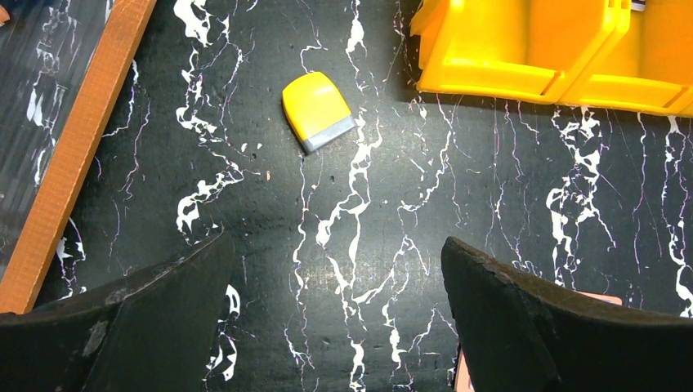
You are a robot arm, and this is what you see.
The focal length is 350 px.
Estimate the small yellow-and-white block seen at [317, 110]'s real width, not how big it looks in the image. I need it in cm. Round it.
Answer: 5 cm.
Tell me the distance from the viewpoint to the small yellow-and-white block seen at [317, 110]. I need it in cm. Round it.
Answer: 26 cm.
